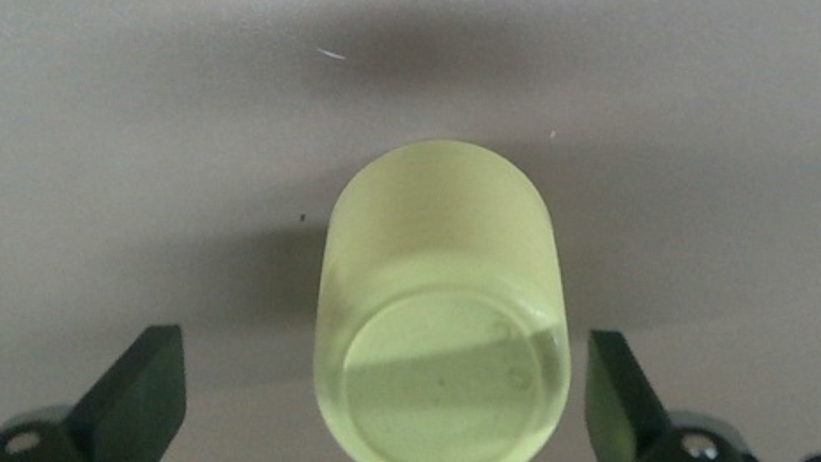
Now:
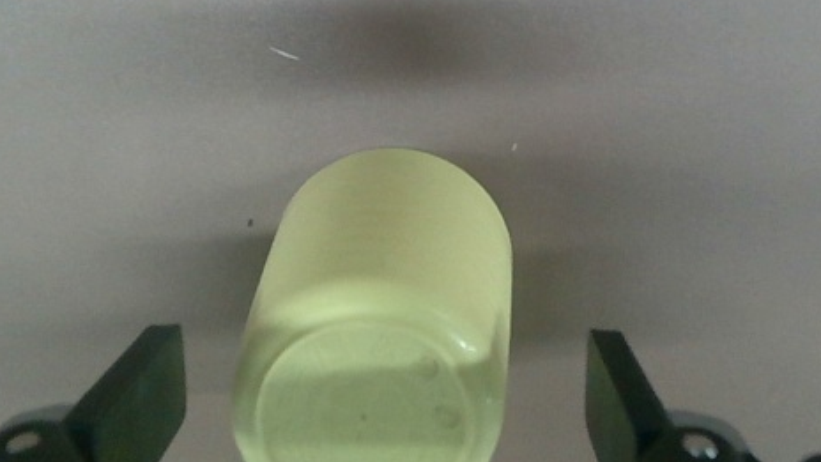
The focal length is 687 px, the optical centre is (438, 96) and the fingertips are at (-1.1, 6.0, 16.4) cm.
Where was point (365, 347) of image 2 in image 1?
[441, 315]
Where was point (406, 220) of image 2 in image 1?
[465, 201]
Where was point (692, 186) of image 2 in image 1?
[720, 168]
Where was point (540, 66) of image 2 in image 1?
[575, 57]
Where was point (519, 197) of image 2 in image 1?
[559, 185]
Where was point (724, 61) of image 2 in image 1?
[748, 44]
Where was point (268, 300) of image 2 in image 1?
[342, 278]
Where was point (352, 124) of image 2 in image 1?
[399, 119]
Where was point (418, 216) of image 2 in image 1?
[475, 199]
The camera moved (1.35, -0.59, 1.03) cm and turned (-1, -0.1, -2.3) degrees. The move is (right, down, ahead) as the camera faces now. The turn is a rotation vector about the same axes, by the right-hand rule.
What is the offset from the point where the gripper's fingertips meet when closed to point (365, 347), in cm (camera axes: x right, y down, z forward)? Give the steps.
In image 1: (441, 315)
Lens distortion: small
Without the rotation = (441, 315) rotated by (1, 0.1, 2.3) degrees = (434, 302)
Disparity in x = 434 - 365 = 69 px
Pixels from centre = 434 - 438 = -4 px
Depth = (focal length * move right - pixels from centre * move ahead) / disparity = (687 * 1.35 - (-4) * 1.03) / 69 = (927.45 - (-4.12)) / 69 = 931.57 / 69 = 13.5 cm
Right of the camera = (x - centre x) * depth / focal length = (365 - 438) * 13.5 / 687 = -1.4 cm
Down from the camera = (y - centre y) * depth / focal length = (347 - 96) * 13.5 / 687 = 4.9 cm
Offset = (right, down, depth) - fingertips = (-1.4, 4.9, 13.5) - (-1.1, 6.0, 16.4) = (-0.3, -1.1, -2.9) cm
Between the fingers? maybe
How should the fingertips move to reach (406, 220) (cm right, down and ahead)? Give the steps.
In image 1: (465, 201)
Lens distortion: small
Without the rotation = (465, 201) rotated by (1, 0.1, 2.3) degrees = (462, 190)
Disparity in x = 462 - 406 = 56 px
Pixels from centre = 462 - 438 = 24 px
Depth = (focal length * move right - pixels from centre * move ahead) / disparity = (687 * 1.35 - 24 * 1.03) / 56 = (927.45 - 24.72) / 56 = 902.73 / 56 = 16.1 cm
Right of the camera = (x - centre x) * depth / focal length = (406 - 438) * 16.1 / 687 = -0.7 cm
Down from the camera = (y - centre y) * depth / focal length = (220 - 96) * 16.1 / 687 = 2.9 cm
Offset = (right, down, depth) - fingertips = (-0.7, 2.9, 16.1) - (-1.1, 6.0, 16.4) = (0.4, -3.1, -0.3) cm
Between the fingers? no
